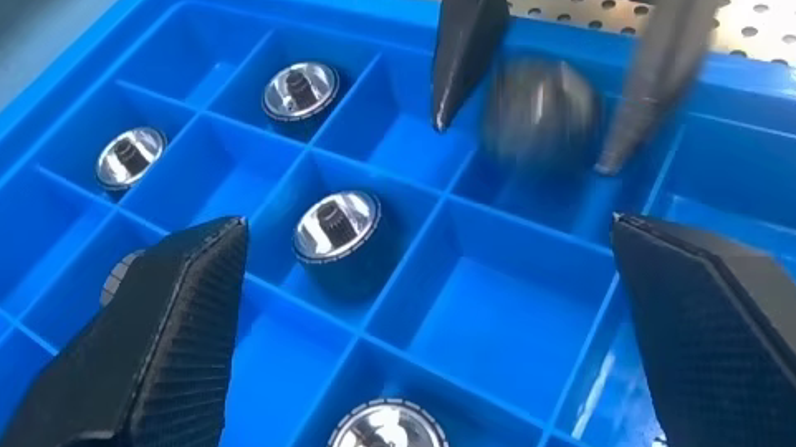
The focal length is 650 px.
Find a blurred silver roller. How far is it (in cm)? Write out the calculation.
Pixel: (538, 106)
Endpoints: (483, 108), (598, 126)
Size in pixels = √((598 − 483)² + (126 − 108)²) = 116 px
Physical size ≈ 3.6 cm
Distance = focal length × physical size ÷ size in pixels = 650 × 3.6 ÷ 116 = 20.2 cm
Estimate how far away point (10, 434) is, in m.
0.061
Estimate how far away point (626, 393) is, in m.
0.185
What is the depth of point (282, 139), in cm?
24.5
